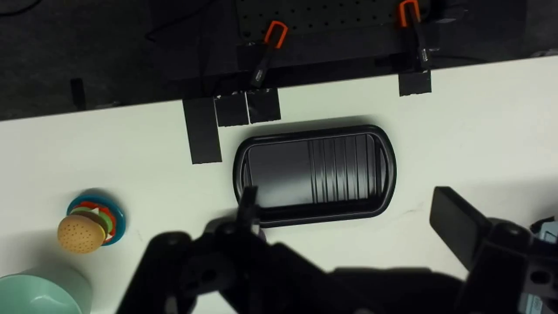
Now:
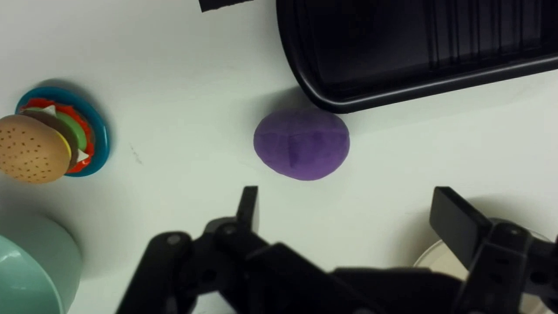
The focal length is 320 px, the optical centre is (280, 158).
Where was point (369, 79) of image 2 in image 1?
[282, 208]
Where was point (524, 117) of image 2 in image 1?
[365, 233]
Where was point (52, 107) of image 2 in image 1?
[97, 209]
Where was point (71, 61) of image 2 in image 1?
[109, 180]
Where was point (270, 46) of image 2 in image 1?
[229, 184]
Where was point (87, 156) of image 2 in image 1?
[111, 236]
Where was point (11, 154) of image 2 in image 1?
[72, 238]
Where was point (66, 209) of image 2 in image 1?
[86, 265]
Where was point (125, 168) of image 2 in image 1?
[132, 243]
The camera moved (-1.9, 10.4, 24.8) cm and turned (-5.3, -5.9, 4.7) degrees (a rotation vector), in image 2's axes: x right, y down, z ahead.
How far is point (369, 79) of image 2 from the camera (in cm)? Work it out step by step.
In image 1: (282, 208)
Lens distortion: small
Without the rotation = (282, 208) rotated by (5.3, 5.9, -4.7) degrees = (318, 177)
Shift in y = 177 - 79 = 98 px
Pixels from centre = 177 - 158 = 19 px
Depth = (focal length × move down - pixels from centre × move ahead) / shift = (320 × 10.4 - 19 × 24.8) / 98 = (3328 - 471.2) / 98 = 2856.8 / 98 = 29.2 cm
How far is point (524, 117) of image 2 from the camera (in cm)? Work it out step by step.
In image 1: (365, 233)
Lens distortion: small
Without the rotation = (365, 233) rotated by (5.3, 5.9, -4.7) degrees = (404, 196)
Shift in x = 404 - 524 = -120 px
Pixels from centre = 404 - 280 = 124 px
Depth = (focal length × move right - pixels from centre × move ahead) / shift = (320 × (-1.9) - 124 × 24.8) / (-120) = (-608 - 3075.2) / (-120) = -3683.2 / (-120) = 30.7 cm
